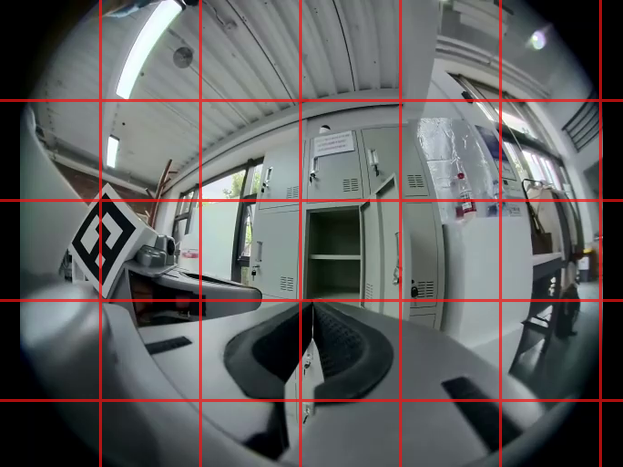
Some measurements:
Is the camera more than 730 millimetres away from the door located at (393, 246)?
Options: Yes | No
No
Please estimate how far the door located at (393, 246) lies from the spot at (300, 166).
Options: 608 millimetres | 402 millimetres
608 millimetres
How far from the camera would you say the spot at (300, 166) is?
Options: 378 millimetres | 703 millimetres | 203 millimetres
703 millimetres
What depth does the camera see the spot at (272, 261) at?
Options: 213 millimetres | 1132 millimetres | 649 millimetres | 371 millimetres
649 millimetres
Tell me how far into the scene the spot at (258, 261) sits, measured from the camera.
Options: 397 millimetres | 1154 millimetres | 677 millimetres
677 millimetres
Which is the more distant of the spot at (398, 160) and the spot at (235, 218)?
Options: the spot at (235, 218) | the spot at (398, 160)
the spot at (235, 218)
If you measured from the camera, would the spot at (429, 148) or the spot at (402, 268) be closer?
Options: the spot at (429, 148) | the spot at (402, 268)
the spot at (402, 268)
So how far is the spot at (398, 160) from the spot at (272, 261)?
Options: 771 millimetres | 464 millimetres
771 millimetres
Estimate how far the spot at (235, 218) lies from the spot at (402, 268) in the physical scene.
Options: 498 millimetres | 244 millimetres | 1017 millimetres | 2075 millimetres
2075 millimetres
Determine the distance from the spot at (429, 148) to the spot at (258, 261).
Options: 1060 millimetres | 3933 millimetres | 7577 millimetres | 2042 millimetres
1060 millimetres
